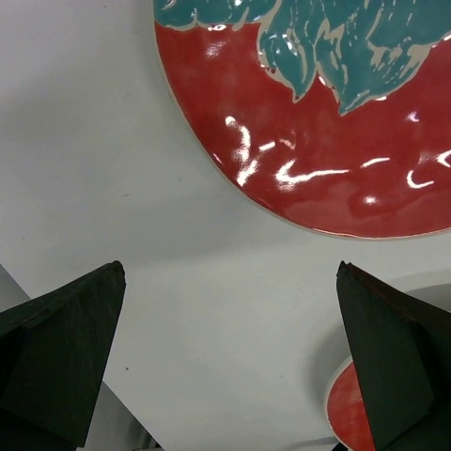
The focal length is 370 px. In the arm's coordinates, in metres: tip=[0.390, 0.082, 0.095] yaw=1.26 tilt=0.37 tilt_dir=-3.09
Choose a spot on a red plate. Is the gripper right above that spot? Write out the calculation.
Red plate: at (442, 155)
Where the gripper would land: (247, 207)
Gap right in the image: about 0.097 m
Gap up in the image: about 0.028 m
Image right, in the arm's axes = (cos(yaw), sin(yaw)) = (cos(1.26), sin(1.26)) = (0.306, 0.952)
Image up, in the arm's axes = (-sin(yaw), cos(yaw)) = (-0.952, 0.306)
Move = gap right * image right + gap up * image up = 0.097 * (0.306, 0.952) + 0.028 * (-0.952, 0.306) = (0.003, 0.101) m
Target = tip + move = (0.390, 0.082) + (0.003, 0.101) = (0.393, 0.183) m
Distance to move = sqrt(0.003^2 + 0.101^2) = 0.101 m
Lined up (within 0.02 m)? 0.101 >= 0.02, so no
